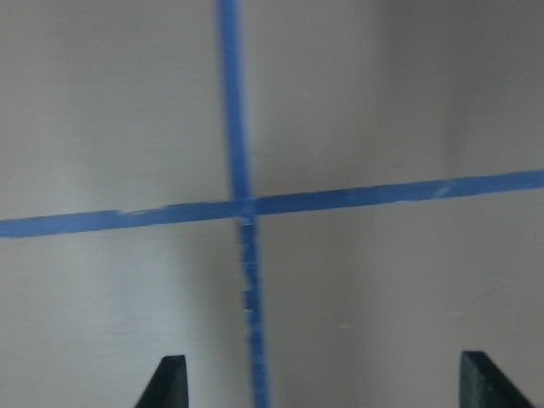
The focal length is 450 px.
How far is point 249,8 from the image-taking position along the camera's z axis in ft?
0.69

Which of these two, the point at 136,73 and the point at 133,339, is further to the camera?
the point at 133,339

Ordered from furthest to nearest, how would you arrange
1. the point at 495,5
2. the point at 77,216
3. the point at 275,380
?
1. the point at 275,380
2. the point at 77,216
3. the point at 495,5

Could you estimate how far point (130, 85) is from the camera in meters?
0.22

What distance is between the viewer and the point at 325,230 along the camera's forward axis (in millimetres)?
237

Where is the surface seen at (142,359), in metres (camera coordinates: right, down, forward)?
(-0.073, 0.088, 0.256)

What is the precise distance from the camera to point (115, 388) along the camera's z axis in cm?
26.1

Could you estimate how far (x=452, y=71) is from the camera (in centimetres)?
21.7

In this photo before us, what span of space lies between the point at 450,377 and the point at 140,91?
0.768 ft

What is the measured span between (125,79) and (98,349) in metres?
0.15

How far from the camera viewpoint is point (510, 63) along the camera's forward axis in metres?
0.22

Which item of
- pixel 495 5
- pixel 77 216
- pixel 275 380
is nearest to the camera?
pixel 495 5

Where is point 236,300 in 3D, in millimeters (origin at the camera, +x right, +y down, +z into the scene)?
(-20, 53, 247)

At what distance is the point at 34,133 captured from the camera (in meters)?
0.23

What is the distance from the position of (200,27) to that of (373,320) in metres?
0.18

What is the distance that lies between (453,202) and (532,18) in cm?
9.6

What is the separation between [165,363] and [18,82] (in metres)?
0.16

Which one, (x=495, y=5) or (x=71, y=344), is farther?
(x=71, y=344)

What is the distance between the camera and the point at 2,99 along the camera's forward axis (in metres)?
0.22

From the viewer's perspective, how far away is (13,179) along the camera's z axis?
23.1 cm

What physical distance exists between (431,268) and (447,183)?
4.8 centimetres

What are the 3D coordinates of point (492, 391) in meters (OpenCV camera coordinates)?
(0.060, 0.051, 0.119)

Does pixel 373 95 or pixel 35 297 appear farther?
pixel 35 297
